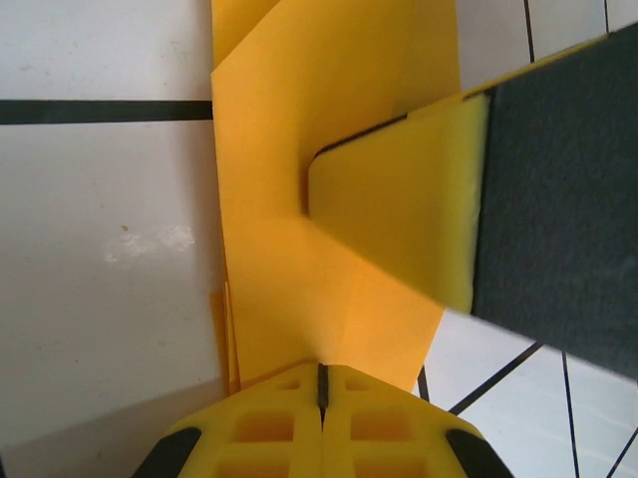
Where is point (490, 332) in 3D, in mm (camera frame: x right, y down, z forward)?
(65, 34, 146)

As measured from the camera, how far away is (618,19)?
0.234 metres

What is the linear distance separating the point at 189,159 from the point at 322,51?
0.039m

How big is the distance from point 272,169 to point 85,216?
1.44 inches

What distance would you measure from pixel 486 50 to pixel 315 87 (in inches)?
3.74

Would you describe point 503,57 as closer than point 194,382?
No

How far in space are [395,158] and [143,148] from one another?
0.047 m

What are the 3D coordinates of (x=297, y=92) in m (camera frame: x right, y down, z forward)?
(-0.004, -0.032, 0.085)

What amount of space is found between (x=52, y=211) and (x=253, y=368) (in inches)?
1.94

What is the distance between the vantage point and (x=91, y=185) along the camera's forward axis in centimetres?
6.9

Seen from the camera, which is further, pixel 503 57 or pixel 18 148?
pixel 503 57

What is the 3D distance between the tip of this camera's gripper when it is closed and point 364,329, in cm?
1.9

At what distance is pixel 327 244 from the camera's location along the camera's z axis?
0.310ft

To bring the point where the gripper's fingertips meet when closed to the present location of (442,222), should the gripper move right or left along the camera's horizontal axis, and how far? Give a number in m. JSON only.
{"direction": "right", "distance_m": 0.018}

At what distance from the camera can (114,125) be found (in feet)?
0.234

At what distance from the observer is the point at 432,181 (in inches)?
2.42

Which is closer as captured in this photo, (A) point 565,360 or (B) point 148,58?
(B) point 148,58

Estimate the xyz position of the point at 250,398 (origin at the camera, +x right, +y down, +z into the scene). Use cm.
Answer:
(-1.3, 3.0, 7.4)

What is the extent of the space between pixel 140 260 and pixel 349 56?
0.066 metres

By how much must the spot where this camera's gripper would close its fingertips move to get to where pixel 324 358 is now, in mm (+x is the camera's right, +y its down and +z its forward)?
(0, -5, 3)

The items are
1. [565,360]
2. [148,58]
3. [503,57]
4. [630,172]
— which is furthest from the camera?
[565,360]

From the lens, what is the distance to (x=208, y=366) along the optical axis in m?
0.081

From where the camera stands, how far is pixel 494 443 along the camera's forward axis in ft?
0.481

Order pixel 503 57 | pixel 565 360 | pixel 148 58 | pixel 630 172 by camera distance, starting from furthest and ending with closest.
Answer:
1. pixel 565 360
2. pixel 503 57
3. pixel 148 58
4. pixel 630 172

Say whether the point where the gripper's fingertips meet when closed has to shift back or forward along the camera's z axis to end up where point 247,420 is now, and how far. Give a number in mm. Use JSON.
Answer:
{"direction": "back", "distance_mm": 22}

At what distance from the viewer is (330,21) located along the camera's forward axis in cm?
9.0

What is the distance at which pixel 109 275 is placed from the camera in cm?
7.0
